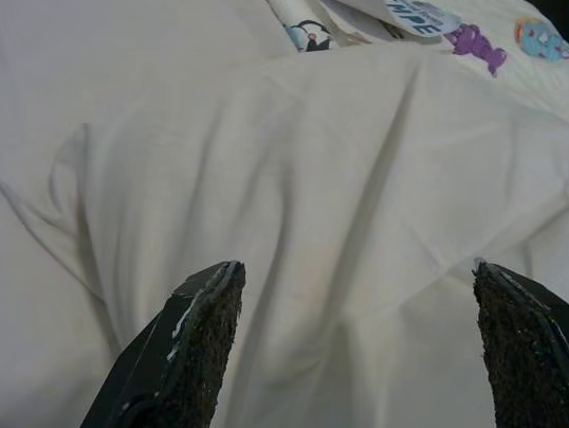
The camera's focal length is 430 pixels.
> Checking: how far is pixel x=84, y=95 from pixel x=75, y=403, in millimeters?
Around 275 mm
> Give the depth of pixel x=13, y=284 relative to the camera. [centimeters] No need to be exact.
Around 31 cm
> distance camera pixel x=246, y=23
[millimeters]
Around 568 mm
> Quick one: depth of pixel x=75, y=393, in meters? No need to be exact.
Around 0.28 m
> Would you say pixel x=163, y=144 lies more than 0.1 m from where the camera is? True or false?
True
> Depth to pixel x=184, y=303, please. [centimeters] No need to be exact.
Around 9 cm
